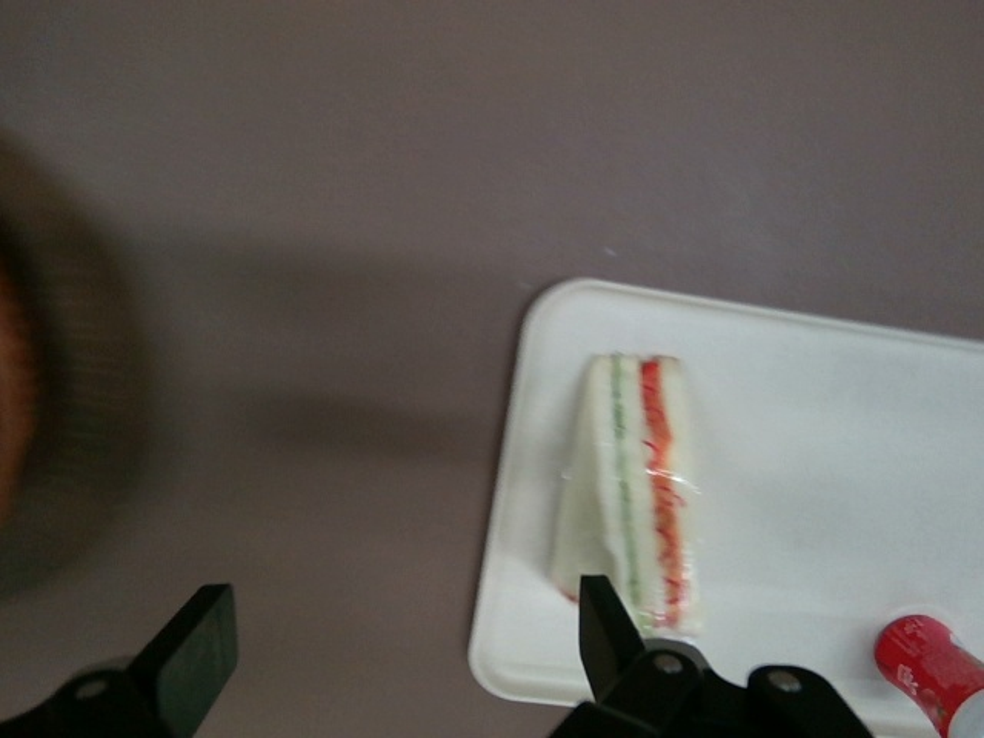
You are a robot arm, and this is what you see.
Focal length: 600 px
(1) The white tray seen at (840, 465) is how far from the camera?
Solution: 35.5 cm
